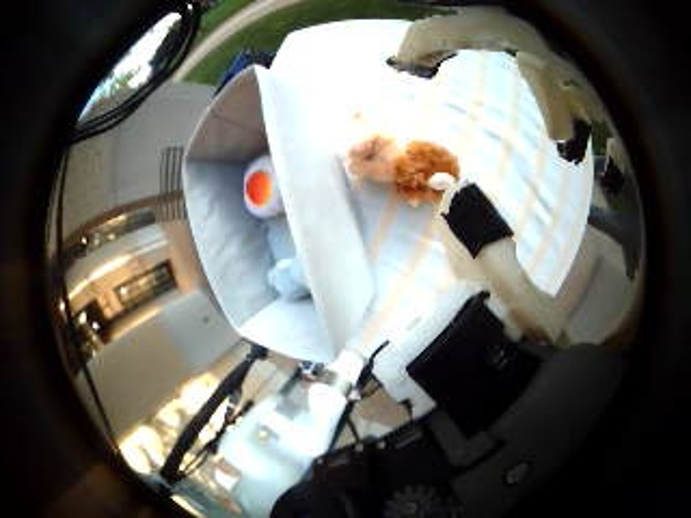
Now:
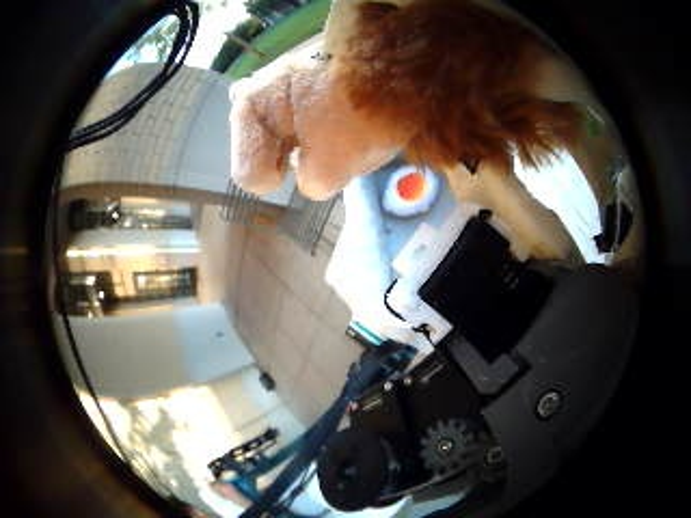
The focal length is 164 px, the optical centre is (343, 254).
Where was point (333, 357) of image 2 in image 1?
hidden
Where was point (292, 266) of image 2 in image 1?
hidden
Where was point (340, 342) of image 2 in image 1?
hidden
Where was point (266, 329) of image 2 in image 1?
hidden
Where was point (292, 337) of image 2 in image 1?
hidden
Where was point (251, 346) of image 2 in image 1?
hidden
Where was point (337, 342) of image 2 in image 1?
hidden
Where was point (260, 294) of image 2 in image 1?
hidden
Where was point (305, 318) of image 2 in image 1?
hidden
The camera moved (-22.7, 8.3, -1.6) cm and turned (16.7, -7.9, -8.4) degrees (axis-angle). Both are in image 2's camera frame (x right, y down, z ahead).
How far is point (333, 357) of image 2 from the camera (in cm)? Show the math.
Same point in image 1: hidden, so can't triangulate
Depth ≈ 147.4 cm
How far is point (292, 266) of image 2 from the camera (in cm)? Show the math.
Same point in image 1: hidden, so can't triangulate
Depth ≈ 177.3 cm
